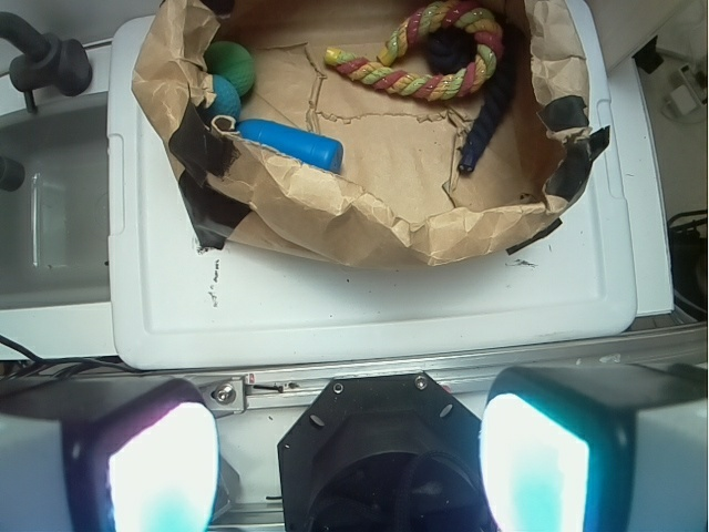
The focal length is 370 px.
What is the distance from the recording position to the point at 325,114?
0.30m

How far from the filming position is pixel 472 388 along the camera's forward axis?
11.78 inches

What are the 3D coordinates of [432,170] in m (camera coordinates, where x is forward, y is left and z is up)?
(0.295, -0.078, 0.082)

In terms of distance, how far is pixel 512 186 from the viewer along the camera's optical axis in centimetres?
28.5

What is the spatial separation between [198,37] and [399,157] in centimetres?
16.6

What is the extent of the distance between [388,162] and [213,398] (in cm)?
24.2

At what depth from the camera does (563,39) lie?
0.635 ft

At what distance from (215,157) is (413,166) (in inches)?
6.36

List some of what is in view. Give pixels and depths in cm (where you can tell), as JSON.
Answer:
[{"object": "bottle toy", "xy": [289, 145]}, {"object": "blue ball", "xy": [224, 99]}, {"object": "green ball", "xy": [230, 65], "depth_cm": 27.4}]

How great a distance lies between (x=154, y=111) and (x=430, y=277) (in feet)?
0.76

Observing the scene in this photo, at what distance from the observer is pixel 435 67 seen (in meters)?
0.29

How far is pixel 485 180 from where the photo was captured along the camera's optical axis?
29.0 cm

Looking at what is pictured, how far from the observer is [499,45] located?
27.1cm

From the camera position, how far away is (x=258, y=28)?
11.40 inches

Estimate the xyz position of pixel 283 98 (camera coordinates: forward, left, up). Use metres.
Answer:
(0.298, 0.044, 0.143)
